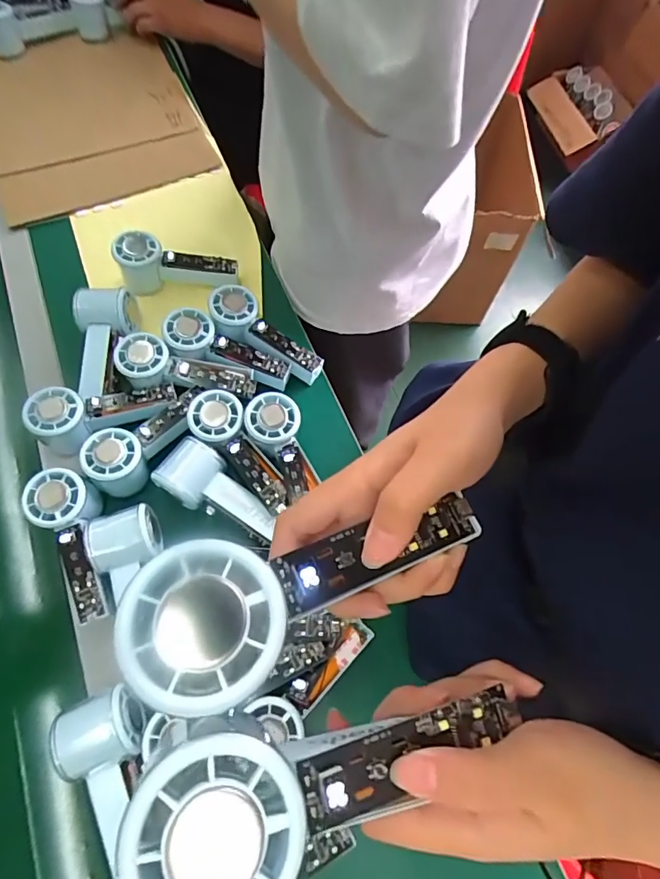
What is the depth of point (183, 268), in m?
0.592
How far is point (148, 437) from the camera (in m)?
0.498
